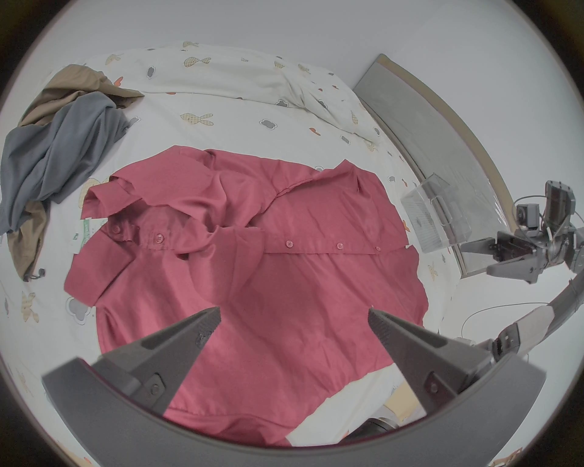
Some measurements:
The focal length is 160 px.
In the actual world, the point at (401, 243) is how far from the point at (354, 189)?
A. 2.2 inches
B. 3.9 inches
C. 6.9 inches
C
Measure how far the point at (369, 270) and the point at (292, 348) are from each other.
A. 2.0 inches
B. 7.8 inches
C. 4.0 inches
B
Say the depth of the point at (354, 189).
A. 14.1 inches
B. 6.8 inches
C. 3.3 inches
A
